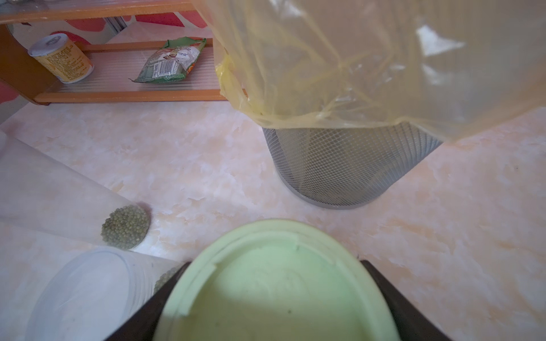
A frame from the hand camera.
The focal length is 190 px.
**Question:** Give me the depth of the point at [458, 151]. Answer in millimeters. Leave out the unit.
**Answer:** 282

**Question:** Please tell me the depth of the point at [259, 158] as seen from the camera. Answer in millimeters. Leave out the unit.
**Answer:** 306

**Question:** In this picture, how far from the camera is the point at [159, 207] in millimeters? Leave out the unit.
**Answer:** 281

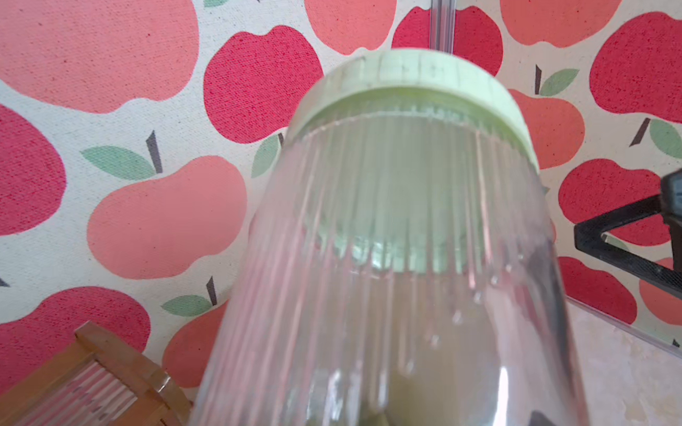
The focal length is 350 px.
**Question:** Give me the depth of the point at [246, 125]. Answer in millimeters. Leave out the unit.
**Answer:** 505

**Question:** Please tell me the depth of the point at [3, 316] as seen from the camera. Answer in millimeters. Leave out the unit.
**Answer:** 385

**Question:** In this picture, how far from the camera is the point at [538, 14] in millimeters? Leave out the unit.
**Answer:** 544

